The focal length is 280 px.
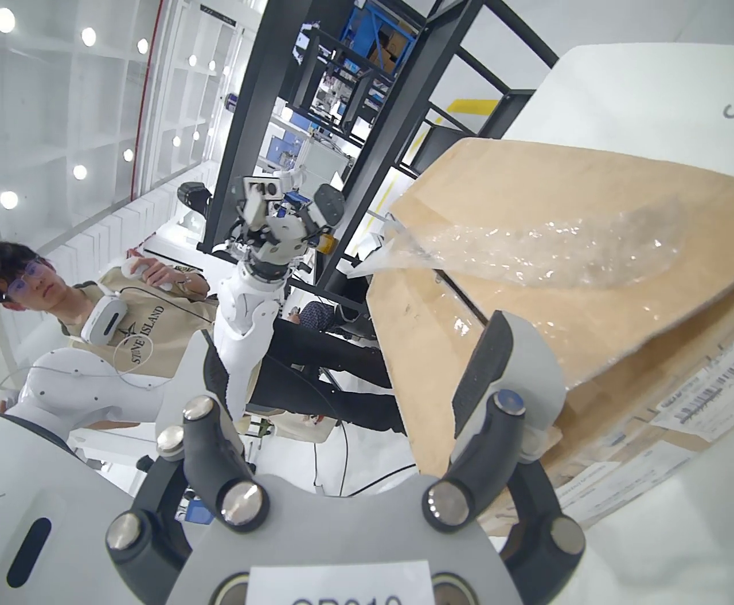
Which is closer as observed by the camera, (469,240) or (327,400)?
(469,240)

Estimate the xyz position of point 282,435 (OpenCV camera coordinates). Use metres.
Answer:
(-0.305, 0.568, 1.197)

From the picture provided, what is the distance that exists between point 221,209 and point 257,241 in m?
0.408

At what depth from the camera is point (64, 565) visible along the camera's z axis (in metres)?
0.259

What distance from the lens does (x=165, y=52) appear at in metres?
4.077

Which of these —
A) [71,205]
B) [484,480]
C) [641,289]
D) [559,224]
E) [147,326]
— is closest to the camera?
[484,480]

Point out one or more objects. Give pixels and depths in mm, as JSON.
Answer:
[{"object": "box", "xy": [573, 343], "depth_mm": 124}]

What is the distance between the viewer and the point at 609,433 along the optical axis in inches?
4.81

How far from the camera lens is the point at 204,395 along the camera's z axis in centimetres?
8.3

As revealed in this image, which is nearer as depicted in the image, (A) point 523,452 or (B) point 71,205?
(A) point 523,452

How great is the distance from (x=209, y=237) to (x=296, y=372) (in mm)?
487

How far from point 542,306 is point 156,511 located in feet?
0.571

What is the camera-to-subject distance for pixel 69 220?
3899 mm

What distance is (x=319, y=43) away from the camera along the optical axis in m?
1.158

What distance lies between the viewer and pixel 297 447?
1750 mm

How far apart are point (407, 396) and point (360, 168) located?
2.600 feet

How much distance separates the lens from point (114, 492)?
0.360m

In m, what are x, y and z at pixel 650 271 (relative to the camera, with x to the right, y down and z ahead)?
(0.132, -0.015, 0.112)
